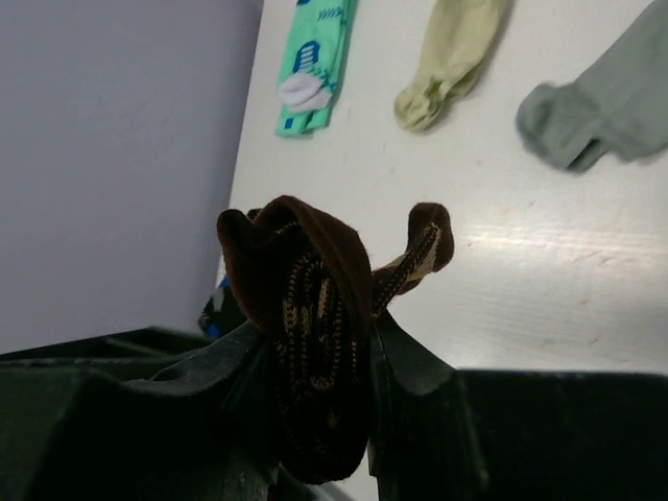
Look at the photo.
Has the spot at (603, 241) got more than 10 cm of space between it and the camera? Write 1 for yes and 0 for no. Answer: 1
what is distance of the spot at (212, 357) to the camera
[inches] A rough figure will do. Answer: 3 in
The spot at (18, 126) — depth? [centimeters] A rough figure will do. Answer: 58 cm
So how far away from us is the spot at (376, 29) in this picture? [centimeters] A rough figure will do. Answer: 50 cm
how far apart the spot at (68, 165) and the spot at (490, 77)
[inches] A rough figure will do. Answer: 24 in
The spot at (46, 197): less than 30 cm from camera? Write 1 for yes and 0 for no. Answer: 0
